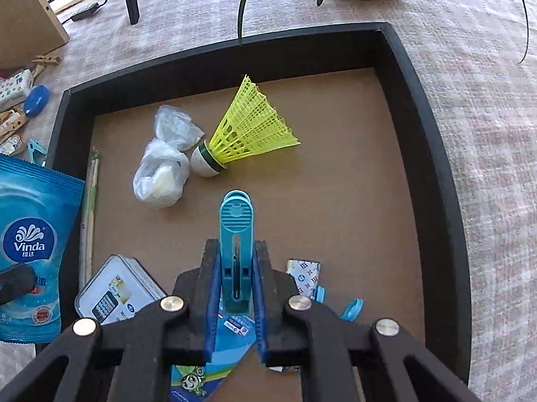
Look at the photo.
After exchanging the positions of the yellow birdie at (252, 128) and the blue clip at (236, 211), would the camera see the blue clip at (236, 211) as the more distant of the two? yes
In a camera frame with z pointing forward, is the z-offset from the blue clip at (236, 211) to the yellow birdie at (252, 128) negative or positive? positive
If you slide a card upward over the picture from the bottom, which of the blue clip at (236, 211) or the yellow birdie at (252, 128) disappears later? the yellow birdie
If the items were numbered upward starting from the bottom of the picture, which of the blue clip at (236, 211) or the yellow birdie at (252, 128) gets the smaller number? the blue clip
